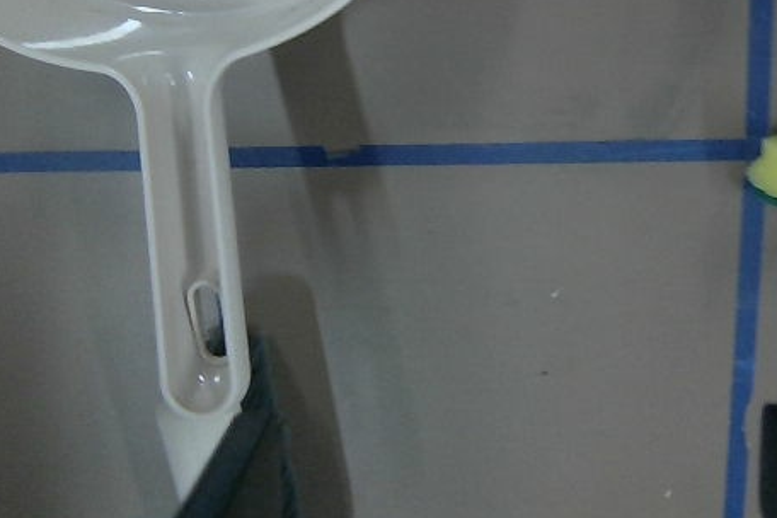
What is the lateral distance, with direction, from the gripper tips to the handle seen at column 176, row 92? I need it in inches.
Roughly 4.5 inches to the left for the handle seen at column 176, row 92.
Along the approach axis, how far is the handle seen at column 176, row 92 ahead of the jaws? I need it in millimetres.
The handle seen at column 176, row 92: 128 millimetres.
